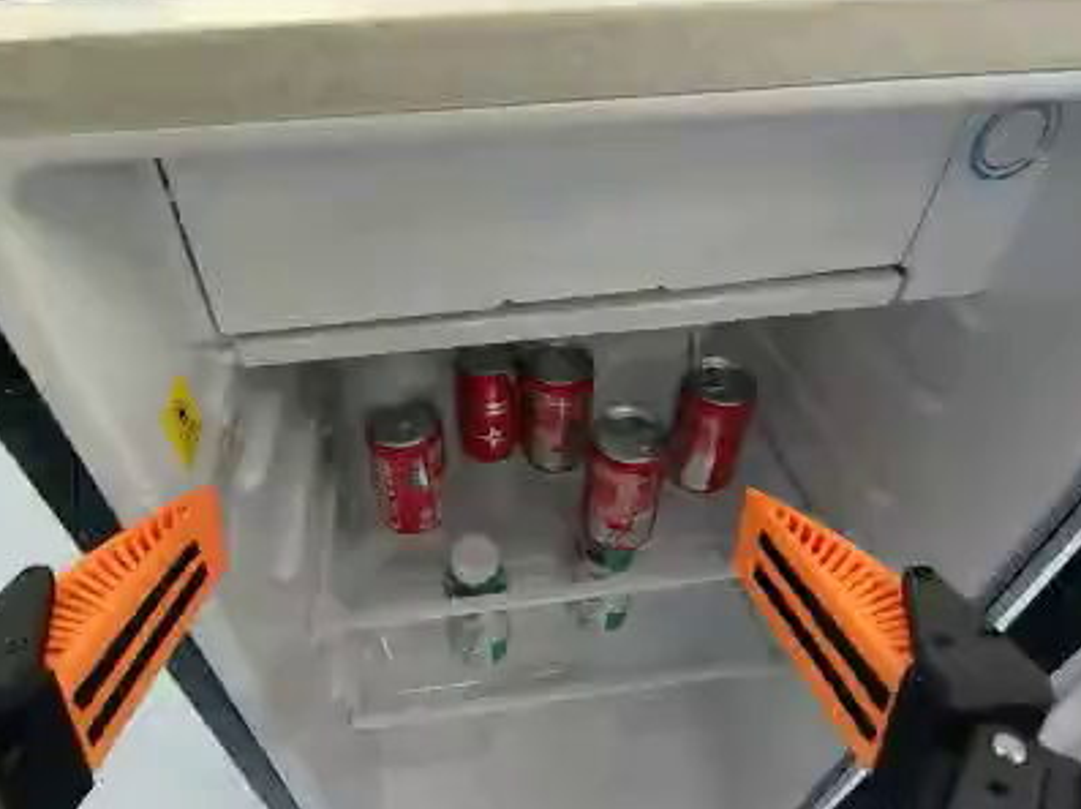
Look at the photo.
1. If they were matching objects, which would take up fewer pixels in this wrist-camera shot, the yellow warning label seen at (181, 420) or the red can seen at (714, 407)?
The red can.
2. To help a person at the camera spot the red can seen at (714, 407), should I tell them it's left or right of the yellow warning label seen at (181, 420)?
Right.
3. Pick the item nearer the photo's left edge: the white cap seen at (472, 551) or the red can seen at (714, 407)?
The white cap.
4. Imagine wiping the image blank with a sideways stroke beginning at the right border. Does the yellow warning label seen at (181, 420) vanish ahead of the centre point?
No.
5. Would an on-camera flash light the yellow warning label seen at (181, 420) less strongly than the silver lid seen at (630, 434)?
No.
